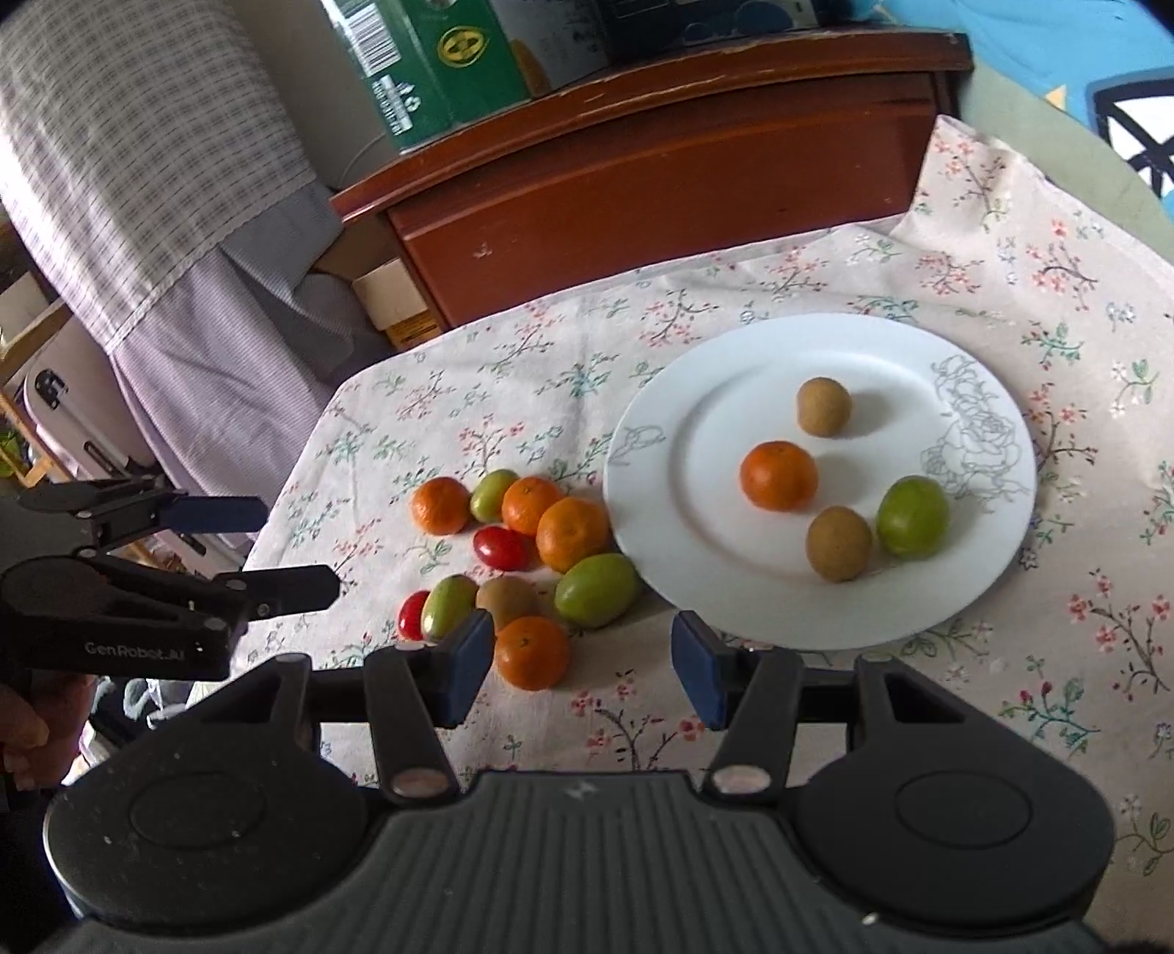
Someone told to hand over the right one of the green fruit @ [601, 588] and the orange @ [780, 478], as seen in this photo, gives the green fruit @ [601, 588]. Was that wrong? Return JSON.

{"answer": "yes"}

If claim one is that the white plate @ [931, 412] is narrower than the orange @ [780, 478] and claim two is that the white plate @ [931, 412] is wider than the orange @ [780, 478], which is mistaken, claim two or claim one? Return JSON.

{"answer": "claim one"}

If this camera image were flipped horizontally once, which side of the orange @ [780, 478] would the green fruit @ [601, 588] be on: left or right? Return JSON.

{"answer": "right"}

Would it be wrong to call the orange @ [780, 478] the smaller one compared with the white plate @ [931, 412]? Return JSON.

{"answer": "no"}

